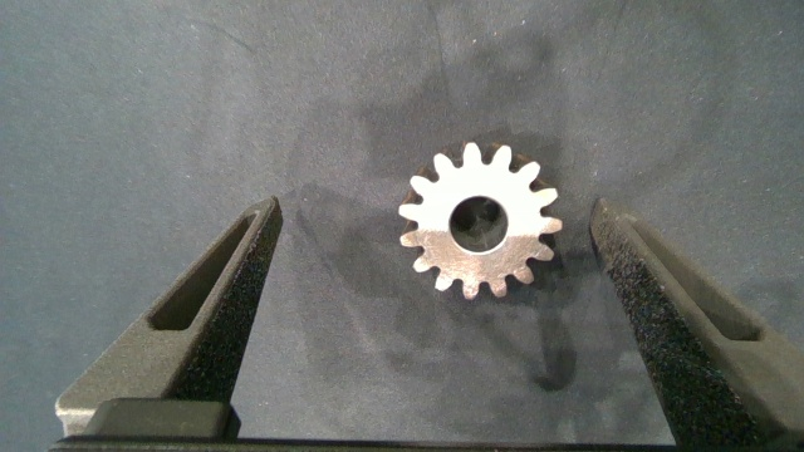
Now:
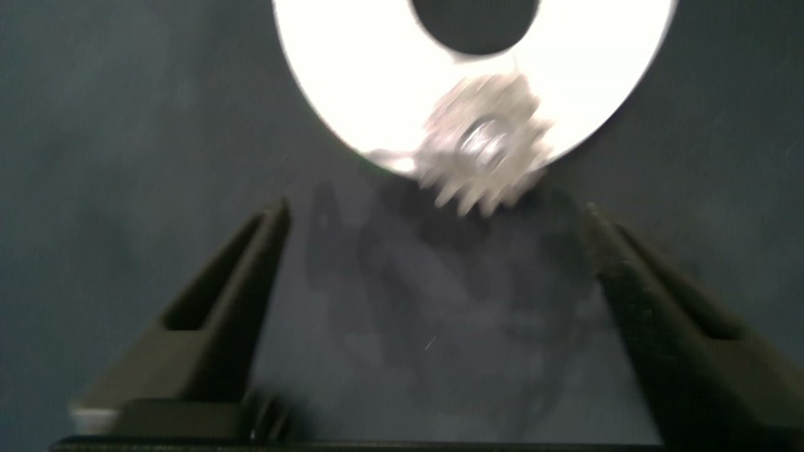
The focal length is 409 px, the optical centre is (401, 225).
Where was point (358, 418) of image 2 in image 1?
out of view
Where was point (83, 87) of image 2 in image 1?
[612, 72]
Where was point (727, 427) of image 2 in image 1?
on the gripper
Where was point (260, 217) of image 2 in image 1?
on the gripper
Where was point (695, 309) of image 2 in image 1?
on the gripper
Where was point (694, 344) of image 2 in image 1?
on the gripper
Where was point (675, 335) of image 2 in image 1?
on the gripper
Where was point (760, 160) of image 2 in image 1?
out of view
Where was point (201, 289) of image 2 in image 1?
on the gripper
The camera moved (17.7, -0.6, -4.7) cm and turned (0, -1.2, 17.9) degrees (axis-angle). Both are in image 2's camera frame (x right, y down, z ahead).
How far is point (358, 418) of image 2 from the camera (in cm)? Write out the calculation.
In image 1: out of view, so can't triangulate
Depth ≈ 20.0 cm
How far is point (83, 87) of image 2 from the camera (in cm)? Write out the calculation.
In image 1: (612, 72)
Lens distortion: small
With the camera's turn undone = (612, 72) rotated by (0, 1.2, -17.9) degrees = (565, 11)
Shift in x = 565 − 83 = 482 px
Pixels from centre = 565 − 401 = 164 px
Depth = (focal length × move right − pixels from centre × move ahead) / shift = (409 × 17.7 − 164 × (-4.7)) / 482 = (7239.3 − (-770.8)) / 482 = 8010.1 / 482 = 16.6 cm
